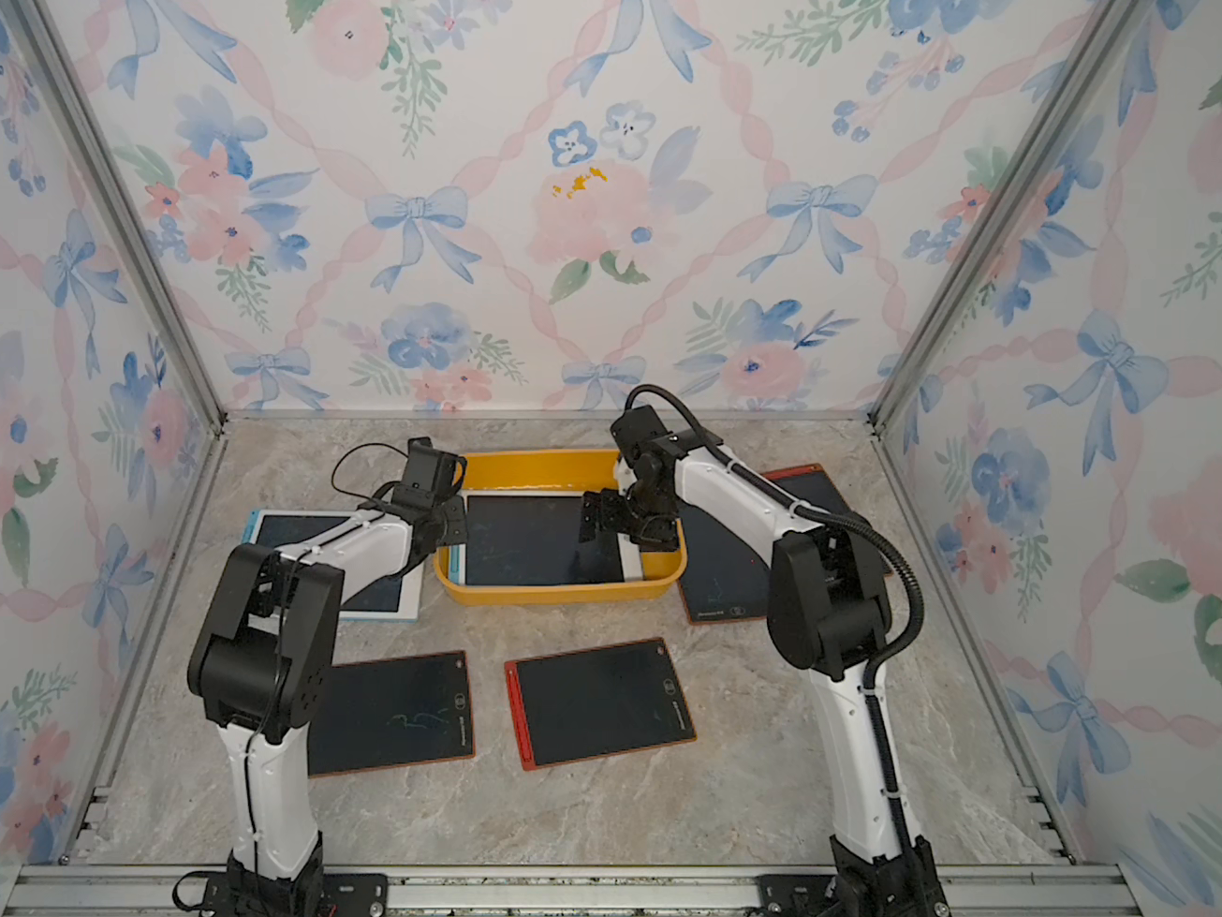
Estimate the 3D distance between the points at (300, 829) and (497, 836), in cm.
26.1
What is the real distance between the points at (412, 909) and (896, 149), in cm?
110.3
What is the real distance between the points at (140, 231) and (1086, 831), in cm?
143.3
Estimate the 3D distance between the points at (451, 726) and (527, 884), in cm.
19.8
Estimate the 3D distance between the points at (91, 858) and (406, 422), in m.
0.743
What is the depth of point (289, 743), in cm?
55.2
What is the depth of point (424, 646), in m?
0.959
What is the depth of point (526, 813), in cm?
82.2
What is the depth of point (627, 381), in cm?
121.4
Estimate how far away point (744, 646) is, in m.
0.958
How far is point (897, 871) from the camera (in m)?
0.653
